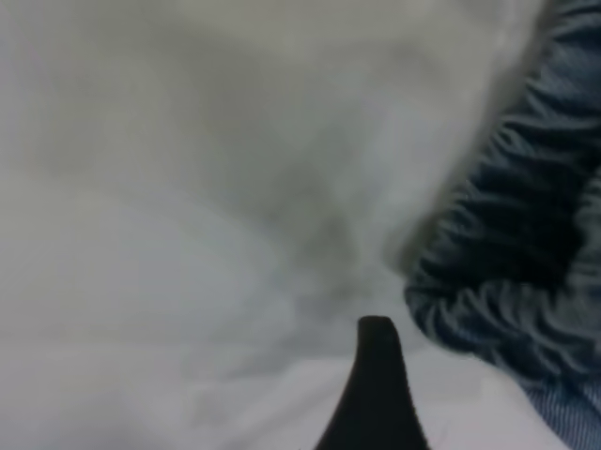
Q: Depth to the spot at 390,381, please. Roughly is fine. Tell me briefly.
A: Depth: 0.10 m.
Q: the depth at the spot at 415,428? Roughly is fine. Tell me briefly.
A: Depth: 0.08 m.
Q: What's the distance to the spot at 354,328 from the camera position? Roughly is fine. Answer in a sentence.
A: It's 0.21 m away.
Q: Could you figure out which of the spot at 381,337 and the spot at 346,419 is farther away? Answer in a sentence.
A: It would be the spot at 381,337.
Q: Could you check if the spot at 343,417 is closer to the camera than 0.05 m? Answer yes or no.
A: No.
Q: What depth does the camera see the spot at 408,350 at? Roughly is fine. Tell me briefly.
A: Depth: 0.21 m.
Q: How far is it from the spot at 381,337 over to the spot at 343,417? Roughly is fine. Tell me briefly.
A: Approximately 0.03 m.
